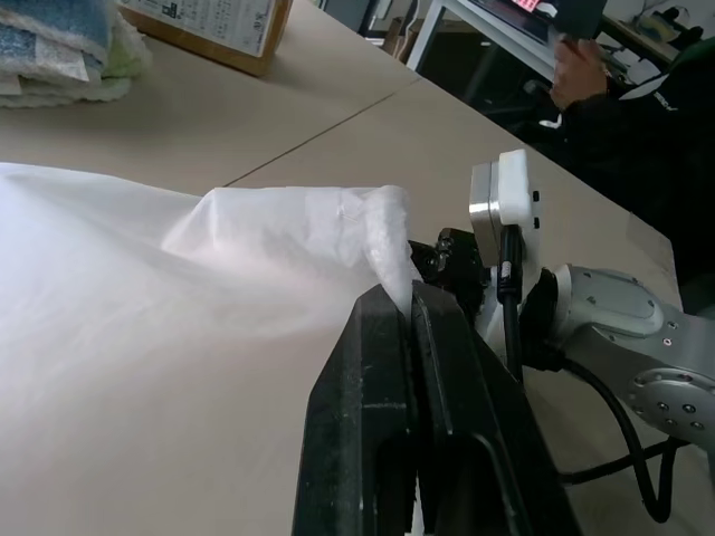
How far off is pixel x=438, y=384 from whoever took this picture? Reply in plain English. As far as I can tell, pixel x=438, y=384 is 0.06 metres from the camera.
At what distance from the camera does pixel x=399, y=377 appear? Reply in plain English. Measured from the camera, pixel x=399, y=377 is 0.06 metres away.
which of pixel x=29, y=74 and pixel x=124, y=39 does the camera see from farther away
Reply in plain English. Of pixel x=29, y=74 and pixel x=124, y=39, the more remote from the camera is pixel x=124, y=39.
Distance of pixel x=54, y=91 relative to pixel x=399, y=377? Reply in plain English. Taking depth into account, pixel x=399, y=377 and pixel x=54, y=91 are 0.31 metres apart.
Estimate the distance from the camera to pixel x=54, y=91. Reply in plain English. The distance from the camera to pixel x=54, y=91 is 0.27 metres.
closer one? pixel x=406, y=314 / pixel x=227, y=32
Reply in plain English. Between pixel x=406, y=314 and pixel x=227, y=32, the lens is nearest to pixel x=406, y=314.
How distant is pixel x=438, y=384 from pixel x=227, y=32? Reply in plain English. The straight-line distance between pixel x=227, y=32 and pixel x=438, y=384 is 0.41 metres.
